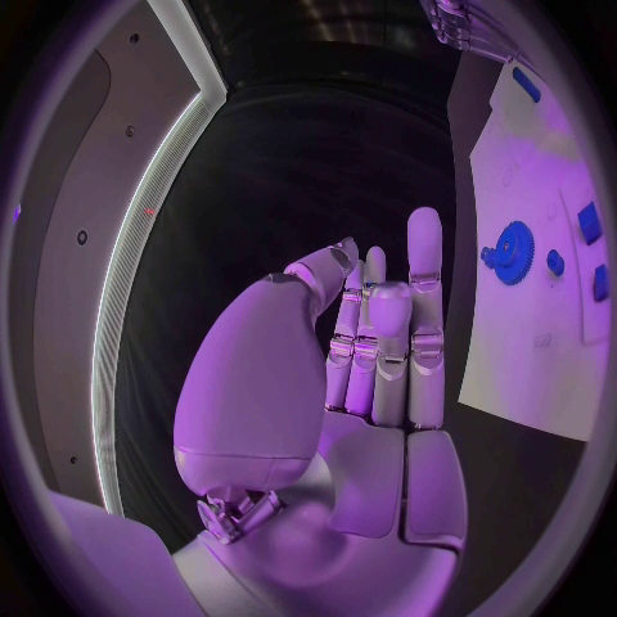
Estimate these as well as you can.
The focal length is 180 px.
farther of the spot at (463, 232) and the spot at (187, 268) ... spot at (187, 268)
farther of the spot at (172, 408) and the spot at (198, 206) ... spot at (198, 206)
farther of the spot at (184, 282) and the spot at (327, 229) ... spot at (184, 282)
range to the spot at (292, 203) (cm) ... 63.8
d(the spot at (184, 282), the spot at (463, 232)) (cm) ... 101.9
